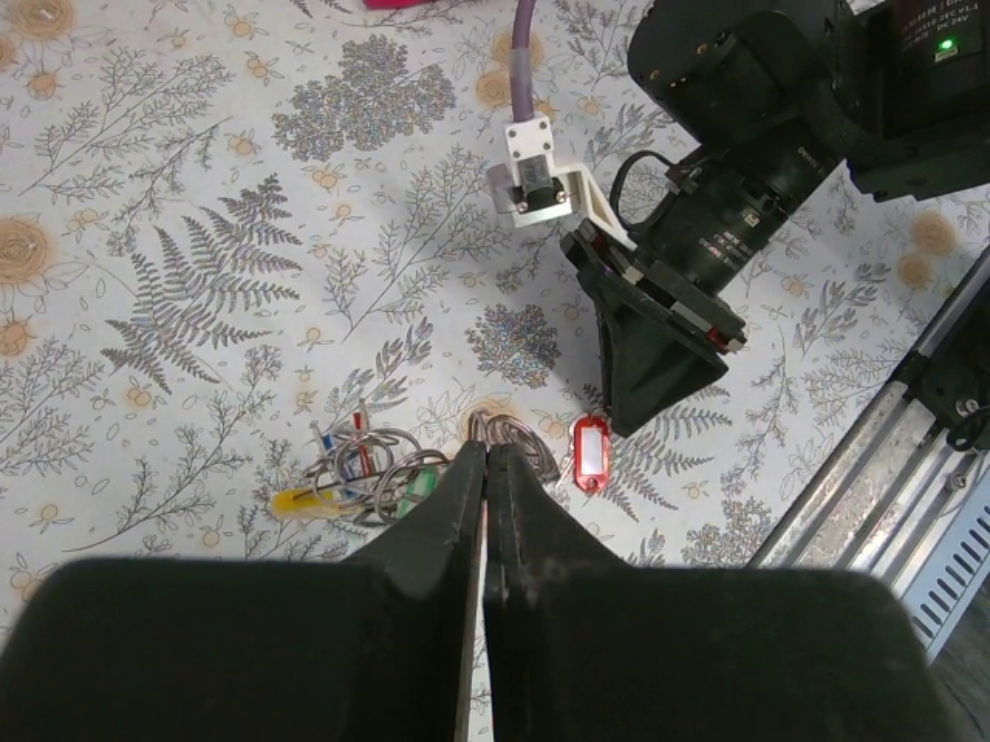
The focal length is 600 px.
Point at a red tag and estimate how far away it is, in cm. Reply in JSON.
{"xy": [590, 428], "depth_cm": 39.1}
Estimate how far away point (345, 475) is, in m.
0.364
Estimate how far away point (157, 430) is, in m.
0.354
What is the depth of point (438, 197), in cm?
41.5
